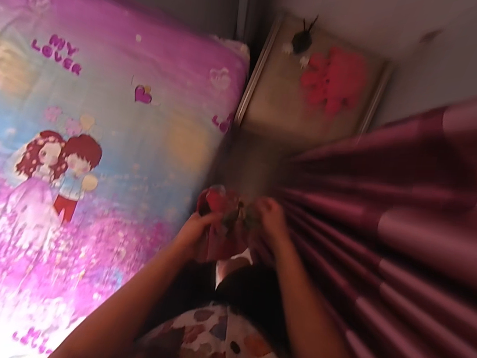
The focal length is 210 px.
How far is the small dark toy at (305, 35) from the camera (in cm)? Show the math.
Endpoints: (317, 15), (296, 54)
Actual size ≈ 14.3 cm
Apparent size = sqrt((317 - 296)^2 + (54 - 15)^2) = 44 px
Distance = focal length * actual size / apparent size = 210 * 14.3 / 44 = 68.2 cm
